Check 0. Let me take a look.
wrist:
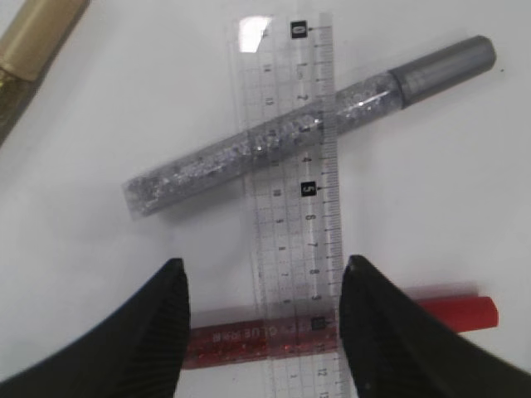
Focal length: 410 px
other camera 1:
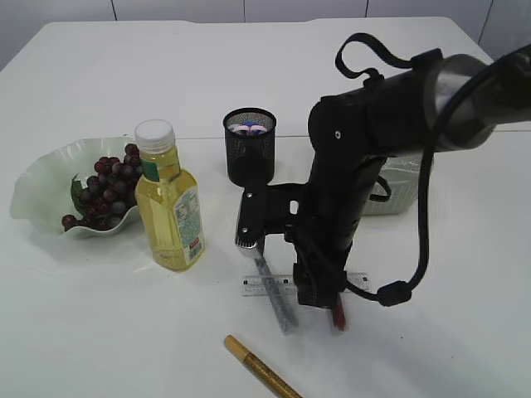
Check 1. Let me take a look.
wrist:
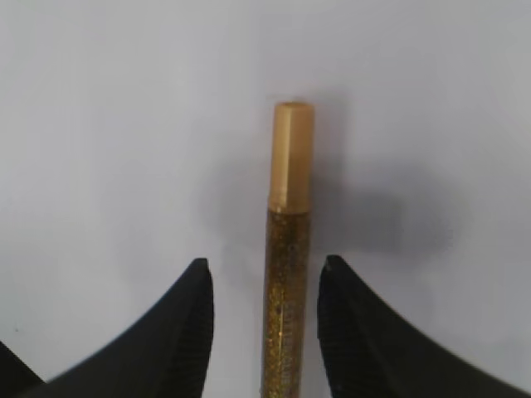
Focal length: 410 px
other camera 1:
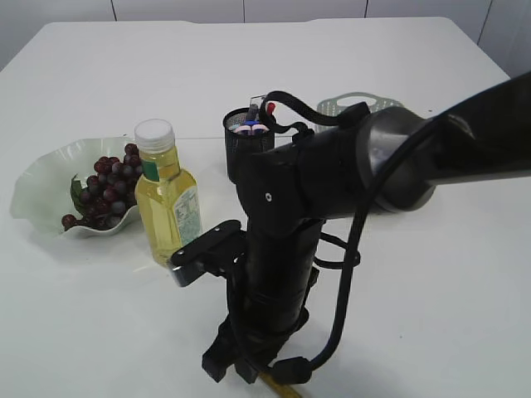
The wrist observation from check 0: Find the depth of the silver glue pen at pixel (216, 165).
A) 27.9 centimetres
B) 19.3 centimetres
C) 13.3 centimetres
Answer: C)
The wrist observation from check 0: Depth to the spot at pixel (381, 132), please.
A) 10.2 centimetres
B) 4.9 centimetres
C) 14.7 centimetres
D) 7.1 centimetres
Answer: C)
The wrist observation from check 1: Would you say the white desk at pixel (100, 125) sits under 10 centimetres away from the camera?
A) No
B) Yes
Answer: A)
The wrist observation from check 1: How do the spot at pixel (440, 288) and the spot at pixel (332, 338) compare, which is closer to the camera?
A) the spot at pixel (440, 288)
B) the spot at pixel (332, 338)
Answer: B)
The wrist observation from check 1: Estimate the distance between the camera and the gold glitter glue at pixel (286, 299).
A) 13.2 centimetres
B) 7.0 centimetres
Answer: A)
